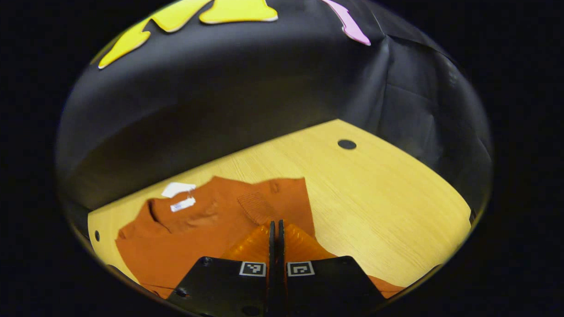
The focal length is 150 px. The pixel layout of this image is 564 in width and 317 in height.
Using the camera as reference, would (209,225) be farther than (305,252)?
Yes

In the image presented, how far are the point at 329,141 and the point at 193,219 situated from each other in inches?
13.72

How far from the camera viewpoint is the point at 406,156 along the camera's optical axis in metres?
0.29

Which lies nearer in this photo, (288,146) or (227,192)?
(227,192)

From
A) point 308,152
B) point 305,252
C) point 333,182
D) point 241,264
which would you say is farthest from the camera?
point 308,152

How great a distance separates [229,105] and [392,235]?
14.89 inches

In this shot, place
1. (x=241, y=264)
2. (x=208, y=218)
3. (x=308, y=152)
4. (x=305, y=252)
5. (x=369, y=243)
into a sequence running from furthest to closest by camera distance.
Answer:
(x=308, y=152), (x=208, y=218), (x=369, y=243), (x=305, y=252), (x=241, y=264)

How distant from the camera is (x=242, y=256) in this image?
73 mm

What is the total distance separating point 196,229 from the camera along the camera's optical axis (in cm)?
17.9

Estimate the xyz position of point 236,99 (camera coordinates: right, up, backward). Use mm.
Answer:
(-81, 122, -238)

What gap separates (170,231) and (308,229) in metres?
0.23

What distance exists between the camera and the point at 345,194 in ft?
0.76

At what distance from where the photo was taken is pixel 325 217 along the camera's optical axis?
201mm

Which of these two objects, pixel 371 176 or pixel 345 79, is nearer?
pixel 371 176

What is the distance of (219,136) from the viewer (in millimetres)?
269

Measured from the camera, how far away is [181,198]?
0.23m

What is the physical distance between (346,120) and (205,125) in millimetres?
453

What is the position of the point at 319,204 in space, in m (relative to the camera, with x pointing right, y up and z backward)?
(0.060, -0.084, -0.220)

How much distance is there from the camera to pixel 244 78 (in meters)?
0.22

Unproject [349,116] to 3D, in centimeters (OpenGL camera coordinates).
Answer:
(24.4, 17.7, -47.4)

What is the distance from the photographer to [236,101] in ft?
0.79

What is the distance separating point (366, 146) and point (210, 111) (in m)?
0.36

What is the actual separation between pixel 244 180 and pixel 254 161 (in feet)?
0.19
